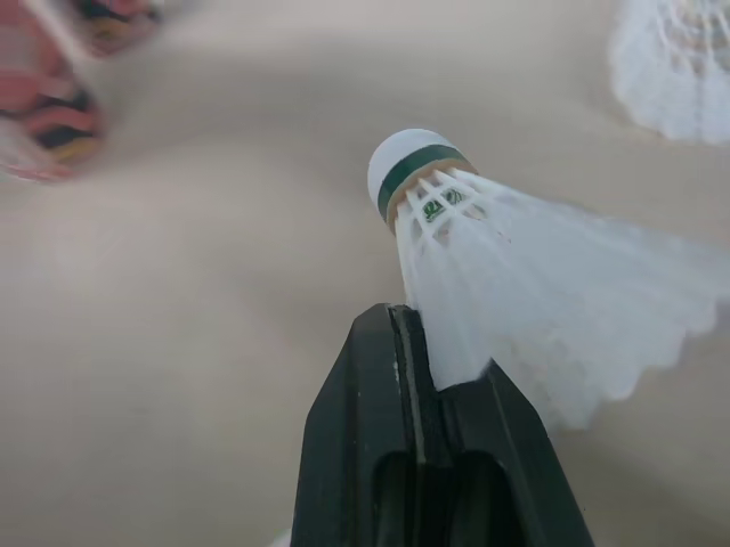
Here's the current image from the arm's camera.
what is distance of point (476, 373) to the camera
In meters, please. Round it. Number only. 0.07
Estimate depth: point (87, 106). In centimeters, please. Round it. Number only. 24
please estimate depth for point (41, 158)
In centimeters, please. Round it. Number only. 23
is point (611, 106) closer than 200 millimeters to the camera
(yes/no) Yes.
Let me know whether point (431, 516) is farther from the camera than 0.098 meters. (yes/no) No.
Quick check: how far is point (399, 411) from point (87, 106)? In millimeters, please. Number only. 261
